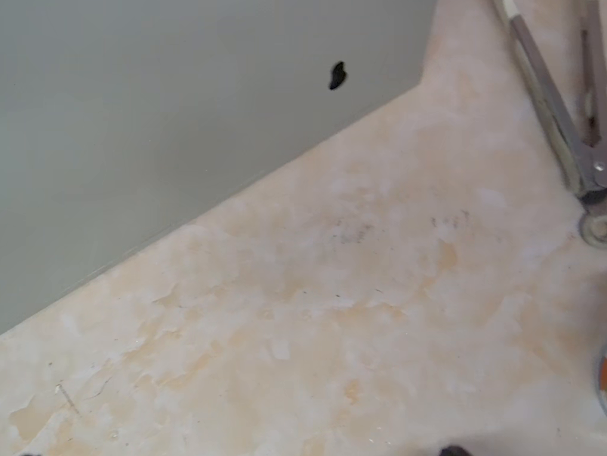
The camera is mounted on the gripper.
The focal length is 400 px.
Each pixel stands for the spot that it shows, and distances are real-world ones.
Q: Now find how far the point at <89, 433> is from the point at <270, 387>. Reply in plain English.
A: Approximately 0.149 m.
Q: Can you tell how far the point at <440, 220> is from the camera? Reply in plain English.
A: I'd estimate 0.319 m.
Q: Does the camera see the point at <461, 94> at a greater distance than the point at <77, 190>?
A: Yes
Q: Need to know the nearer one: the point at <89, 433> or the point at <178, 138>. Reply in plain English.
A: That would be the point at <178, 138>.
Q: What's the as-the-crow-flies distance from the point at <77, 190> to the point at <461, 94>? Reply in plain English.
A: Just about 0.299 m.
